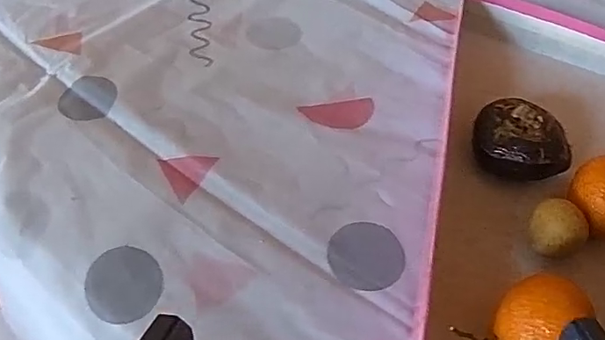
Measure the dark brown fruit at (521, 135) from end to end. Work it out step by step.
Physical size ~ 3.9 cm
Edges: (521, 98), (521, 183)
Size in pixels = 183 - 98 = 85 px
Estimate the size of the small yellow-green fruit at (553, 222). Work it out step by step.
Physical size ~ 2.5 cm
Edges: (542, 200), (569, 254)
Size in pixels = sqrt((569 - 542)**2 + (254 - 200)**2) = 60 px
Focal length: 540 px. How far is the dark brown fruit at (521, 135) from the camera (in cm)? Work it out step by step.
Distance = focal length * physical size / size in pixels = 540 * 3.9 / 85 = 24.8 cm
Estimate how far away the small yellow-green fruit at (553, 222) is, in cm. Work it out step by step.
Distance = focal length * physical size / size in pixels = 540 * 2.5 / 60 = 22.5 cm
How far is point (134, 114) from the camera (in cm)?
22.9
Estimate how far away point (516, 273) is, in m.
0.215
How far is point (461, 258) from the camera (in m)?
0.214
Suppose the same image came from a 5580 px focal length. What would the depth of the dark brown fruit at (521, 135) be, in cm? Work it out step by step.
Distance = focal length * physical size / size in pixels = 5580 * 3.9 / 85 = 256.0 cm
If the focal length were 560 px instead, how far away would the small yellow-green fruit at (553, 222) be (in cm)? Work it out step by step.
Distance = focal length * physical size / size in pixels = 560 * 2.5 / 60 = 23.3 cm
